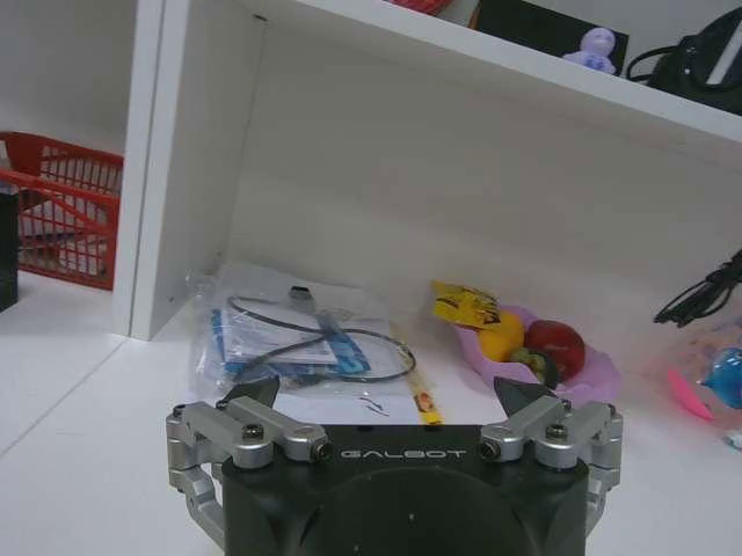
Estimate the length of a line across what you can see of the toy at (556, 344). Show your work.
Actual size ≈ 7.7 cm
Endpoints: (534, 323), (581, 368)
Size in the image = √((581 − 534)² + (368 − 323)²) = 65 px
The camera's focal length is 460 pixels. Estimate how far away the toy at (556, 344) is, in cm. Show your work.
Depth = focal length × actual size / size in the image = 460 × 7.7 / 65 = 54.5 cm
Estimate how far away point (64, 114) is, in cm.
58.0
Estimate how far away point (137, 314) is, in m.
0.424
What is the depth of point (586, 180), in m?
0.595
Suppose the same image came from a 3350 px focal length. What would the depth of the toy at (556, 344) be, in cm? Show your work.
Depth = focal length × actual size / size in the image = 3350 × 7.7 / 65 = 396.8 cm
